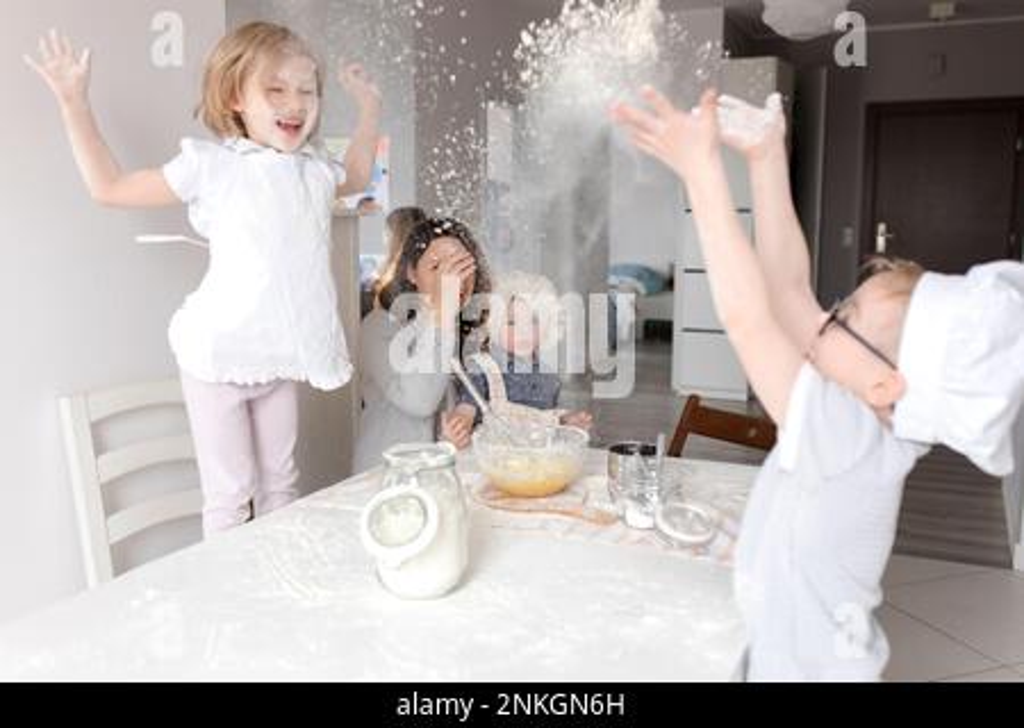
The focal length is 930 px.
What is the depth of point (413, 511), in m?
0.804
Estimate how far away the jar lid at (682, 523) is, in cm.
98.7
